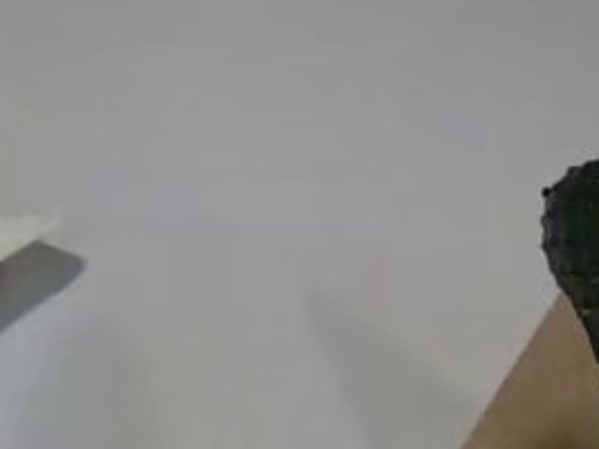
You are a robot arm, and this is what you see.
How far is point (555,23) located from point (37,349) (cm)? -> 24.5 cm
If I'm looking through this camera, how far away is point (245,86) (cm)? -> 30.7 cm
How much deeper does point (348,113) sit in the image than point (79,441) (cm)? -> 11.4 cm
